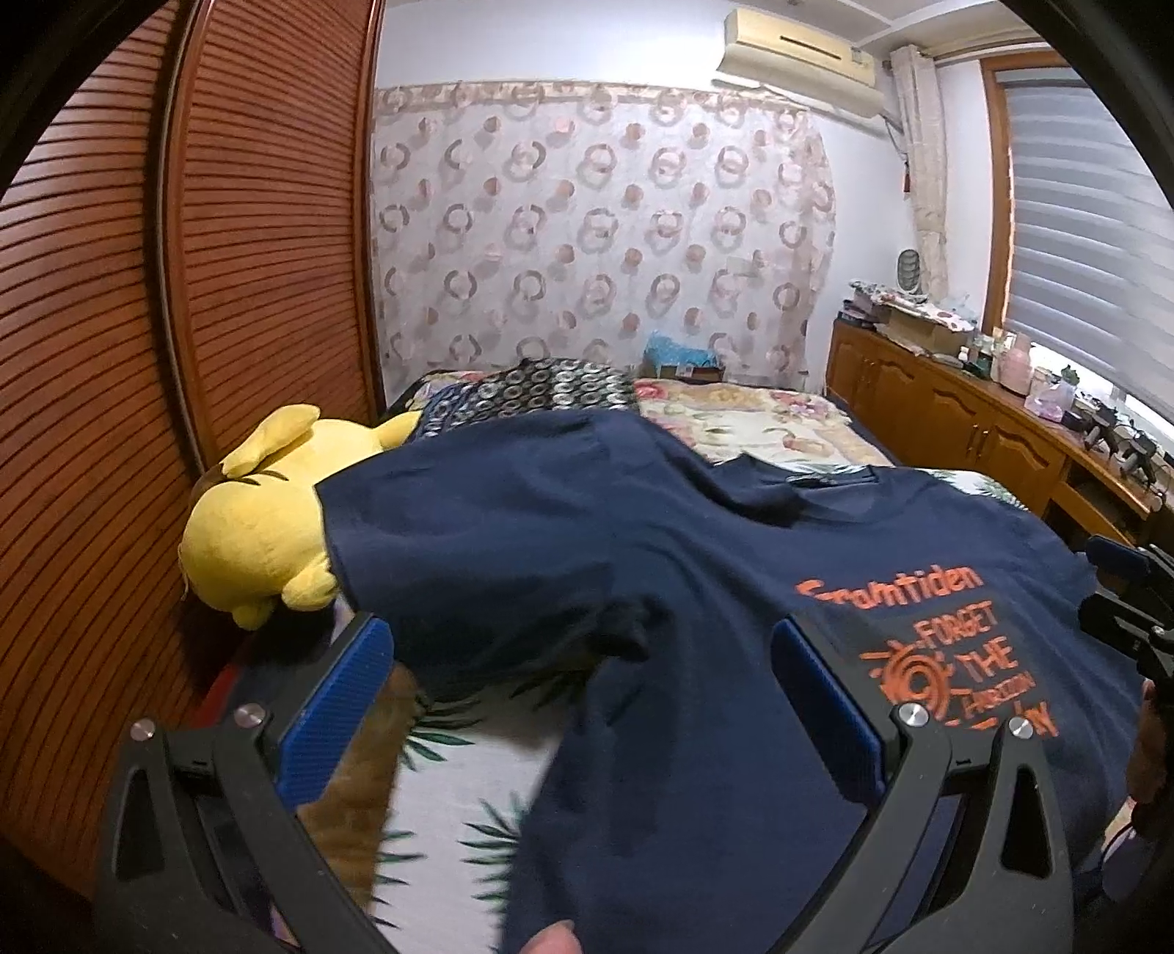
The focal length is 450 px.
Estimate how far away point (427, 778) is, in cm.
17.4
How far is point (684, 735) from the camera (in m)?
0.188
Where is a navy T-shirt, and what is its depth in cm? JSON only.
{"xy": [556, 544], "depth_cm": 22.1}
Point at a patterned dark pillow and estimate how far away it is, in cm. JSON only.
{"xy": [536, 387], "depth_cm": 40.4}
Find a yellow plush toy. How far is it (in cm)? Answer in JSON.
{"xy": [257, 527], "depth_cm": 41.9}
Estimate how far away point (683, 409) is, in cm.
134.8
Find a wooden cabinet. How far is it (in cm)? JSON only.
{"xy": [954, 418], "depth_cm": 125.9}
